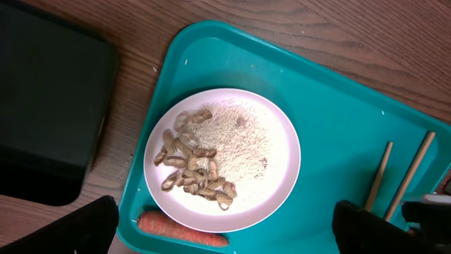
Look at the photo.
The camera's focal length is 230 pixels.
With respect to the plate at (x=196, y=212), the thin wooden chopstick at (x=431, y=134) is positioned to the right in the frame.
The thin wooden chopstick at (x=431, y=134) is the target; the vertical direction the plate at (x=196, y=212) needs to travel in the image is up.
